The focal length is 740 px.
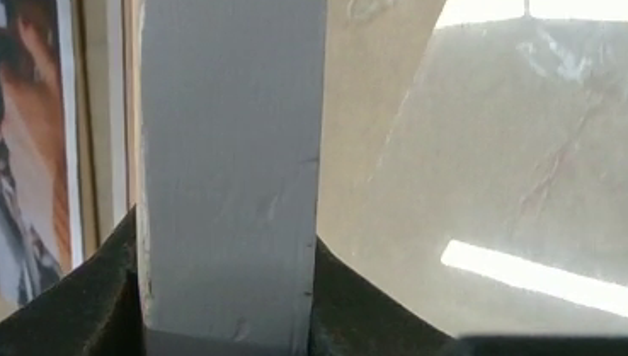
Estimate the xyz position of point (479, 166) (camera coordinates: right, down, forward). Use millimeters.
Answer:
(58, -5, 273)

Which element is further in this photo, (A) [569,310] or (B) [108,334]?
(A) [569,310]

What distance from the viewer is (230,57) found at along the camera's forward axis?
0.08m

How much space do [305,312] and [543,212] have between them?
0.619 feet

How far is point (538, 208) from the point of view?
26.2cm

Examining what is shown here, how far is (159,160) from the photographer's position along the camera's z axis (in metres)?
0.08

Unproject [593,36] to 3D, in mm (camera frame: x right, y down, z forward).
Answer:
(84, -44, 236)

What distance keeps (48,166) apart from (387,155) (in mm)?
297

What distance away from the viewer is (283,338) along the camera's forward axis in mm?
91

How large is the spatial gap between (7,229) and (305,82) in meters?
0.56

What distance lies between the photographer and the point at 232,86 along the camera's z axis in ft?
0.27

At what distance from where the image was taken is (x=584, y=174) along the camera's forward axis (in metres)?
0.25

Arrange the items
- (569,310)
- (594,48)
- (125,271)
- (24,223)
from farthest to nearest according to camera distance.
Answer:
(24,223), (569,310), (594,48), (125,271)

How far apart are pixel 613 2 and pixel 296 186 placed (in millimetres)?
179

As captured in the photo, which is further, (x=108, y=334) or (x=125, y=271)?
(x=125, y=271)

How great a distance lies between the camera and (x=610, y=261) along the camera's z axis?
249 millimetres

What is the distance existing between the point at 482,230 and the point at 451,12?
0.08 meters

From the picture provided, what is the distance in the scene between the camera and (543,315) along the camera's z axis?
270 millimetres

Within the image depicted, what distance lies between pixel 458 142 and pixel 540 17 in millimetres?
54

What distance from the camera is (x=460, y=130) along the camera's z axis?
275mm

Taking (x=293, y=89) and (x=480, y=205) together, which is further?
(x=480, y=205)

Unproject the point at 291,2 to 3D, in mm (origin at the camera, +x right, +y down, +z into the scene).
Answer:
(-3, -19, 79)

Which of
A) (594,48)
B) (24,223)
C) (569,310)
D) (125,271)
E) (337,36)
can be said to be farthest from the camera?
(24,223)
